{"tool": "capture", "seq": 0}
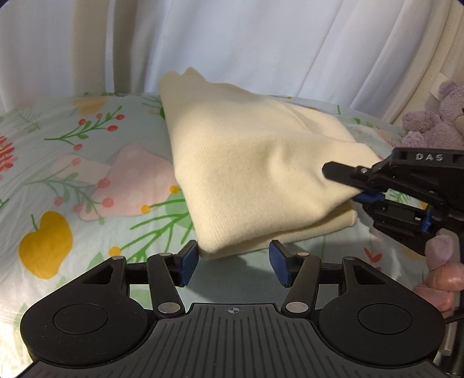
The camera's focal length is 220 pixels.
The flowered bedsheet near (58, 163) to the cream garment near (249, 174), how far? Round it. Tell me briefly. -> Close to 8 inches.
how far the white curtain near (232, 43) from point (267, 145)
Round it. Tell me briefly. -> About 11 inches.
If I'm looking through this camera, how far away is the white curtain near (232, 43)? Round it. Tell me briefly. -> Somewhere near 13 inches.
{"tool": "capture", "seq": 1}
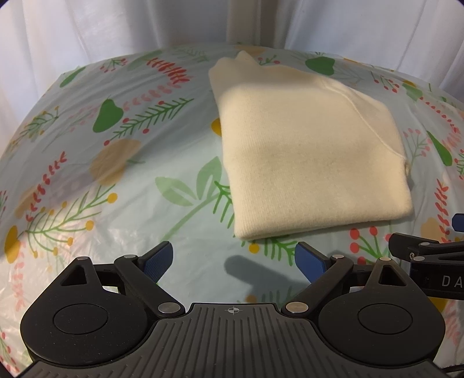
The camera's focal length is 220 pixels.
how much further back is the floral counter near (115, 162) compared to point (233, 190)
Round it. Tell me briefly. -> About 2 inches further away.
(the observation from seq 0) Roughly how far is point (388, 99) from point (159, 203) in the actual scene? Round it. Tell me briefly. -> Around 30 inches.
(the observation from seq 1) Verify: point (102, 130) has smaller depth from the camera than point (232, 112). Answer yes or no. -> No.
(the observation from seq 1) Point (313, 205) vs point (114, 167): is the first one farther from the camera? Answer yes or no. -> No.
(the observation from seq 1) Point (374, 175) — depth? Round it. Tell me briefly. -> Depth: 8 inches.
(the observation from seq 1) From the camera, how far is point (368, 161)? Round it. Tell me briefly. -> It's roughly 8 inches from the lens.
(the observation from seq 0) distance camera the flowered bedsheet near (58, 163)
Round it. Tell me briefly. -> I'd estimate 7 inches.
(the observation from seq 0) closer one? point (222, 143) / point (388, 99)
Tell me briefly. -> Point (222, 143).
